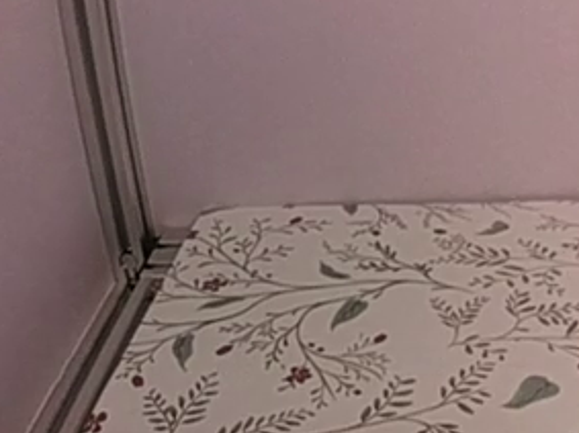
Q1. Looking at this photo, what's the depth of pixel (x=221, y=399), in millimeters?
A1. Close to 339 millimeters.

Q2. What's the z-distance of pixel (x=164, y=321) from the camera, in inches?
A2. Estimated at 15.9 inches.

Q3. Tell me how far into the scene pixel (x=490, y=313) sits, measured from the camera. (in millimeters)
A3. Approximately 381 millimeters.

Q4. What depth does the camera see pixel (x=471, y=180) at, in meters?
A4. Pixel (x=471, y=180) sits about 0.502 meters away.

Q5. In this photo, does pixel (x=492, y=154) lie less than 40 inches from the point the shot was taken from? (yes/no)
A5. yes

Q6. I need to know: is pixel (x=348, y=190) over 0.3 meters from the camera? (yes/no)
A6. yes

